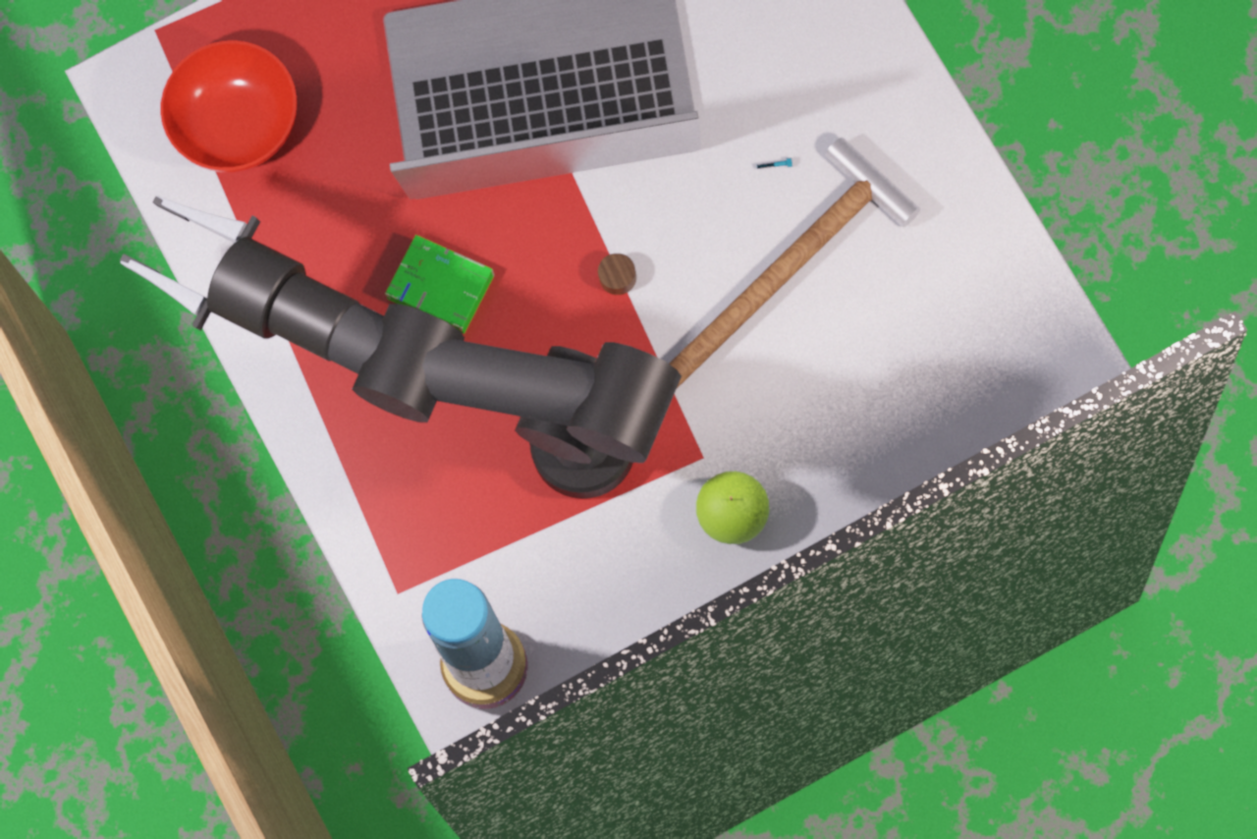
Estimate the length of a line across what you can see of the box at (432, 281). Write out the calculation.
True size ≈ 9.1 cm
Edges: (399, 266), (479, 302)
Apparent size = √((479 - 399)² + (302 - 266)²) = 88 px
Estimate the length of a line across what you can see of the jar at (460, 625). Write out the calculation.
True size ≈ 6.1 cm
Edges: (433, 642), (491, 607)
Apparent size = √((491 - 433)² + (642 - 607)²) = 68 px
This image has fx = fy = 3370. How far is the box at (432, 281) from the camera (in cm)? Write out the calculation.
Distance = focal length × true size / apparent size = 3370 × 9.1 / 88 = 348.5 cm
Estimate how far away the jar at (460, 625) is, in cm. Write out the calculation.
Distance = focal length × true size / apparent size = 3370 × 6.1 / 68 = 302.3 cm
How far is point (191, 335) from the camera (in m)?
4.210
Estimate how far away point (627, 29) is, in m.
3.502
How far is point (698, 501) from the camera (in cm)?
333.0
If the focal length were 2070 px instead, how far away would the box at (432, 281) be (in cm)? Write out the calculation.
Distance = focal length × true size / apparent size = 2070 × 9.1 / 88 = 214.1 cm
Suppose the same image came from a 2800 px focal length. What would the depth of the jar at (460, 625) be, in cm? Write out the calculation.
Distance = focal length × true size / apparent size = 2800 × 6.1 / 68 = 251.2 cm
